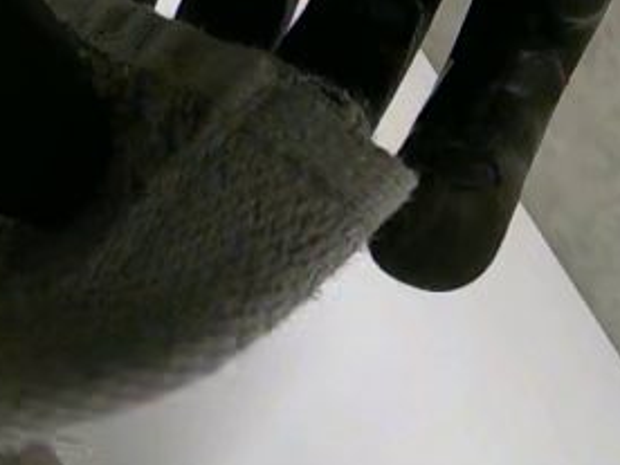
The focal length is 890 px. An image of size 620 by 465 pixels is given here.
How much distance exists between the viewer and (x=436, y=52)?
57.1cm

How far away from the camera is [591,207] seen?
542 mm

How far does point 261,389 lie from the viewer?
27.0 centimetres

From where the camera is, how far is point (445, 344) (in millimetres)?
383

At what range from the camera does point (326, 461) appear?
0.907ft

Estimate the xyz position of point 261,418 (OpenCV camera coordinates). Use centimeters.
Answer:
(-1.5, 5.6, 26.3)

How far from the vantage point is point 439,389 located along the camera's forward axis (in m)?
0.358

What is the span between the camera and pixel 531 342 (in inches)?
17.96

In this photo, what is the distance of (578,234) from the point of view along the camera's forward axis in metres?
0.547

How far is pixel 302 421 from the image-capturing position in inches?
10.92
